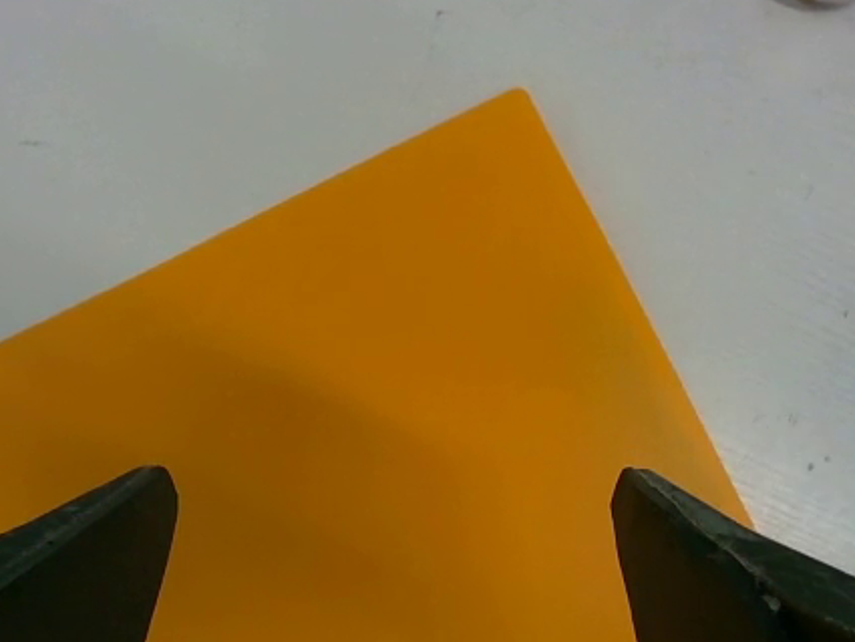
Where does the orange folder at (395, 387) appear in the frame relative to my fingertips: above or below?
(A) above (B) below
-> (A) above
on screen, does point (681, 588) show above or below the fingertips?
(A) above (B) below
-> (B) below
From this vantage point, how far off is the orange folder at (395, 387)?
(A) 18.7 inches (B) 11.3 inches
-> (B) 11.3 inches
